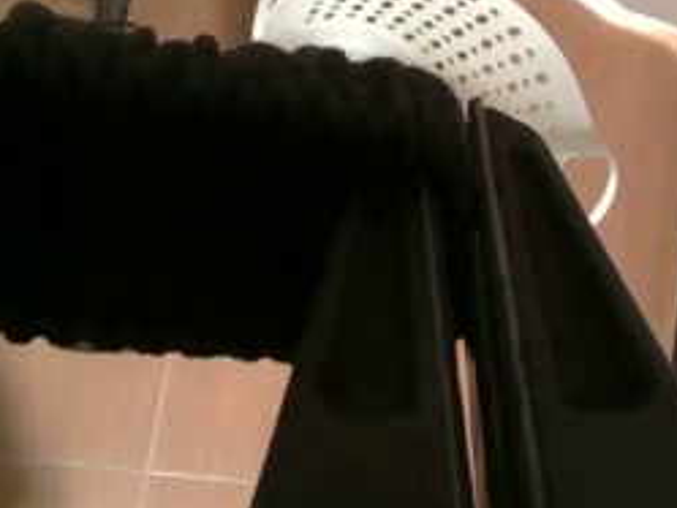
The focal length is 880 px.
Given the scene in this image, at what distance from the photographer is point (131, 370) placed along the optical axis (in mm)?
1194

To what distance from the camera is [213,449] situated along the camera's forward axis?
1220 millimetres

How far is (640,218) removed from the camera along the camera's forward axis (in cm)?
140.3

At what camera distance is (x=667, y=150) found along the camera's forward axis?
142.9 centimetres

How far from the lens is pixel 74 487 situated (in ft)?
3.82

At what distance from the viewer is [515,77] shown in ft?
3.70

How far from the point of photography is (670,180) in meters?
1.43

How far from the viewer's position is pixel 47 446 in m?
1.16
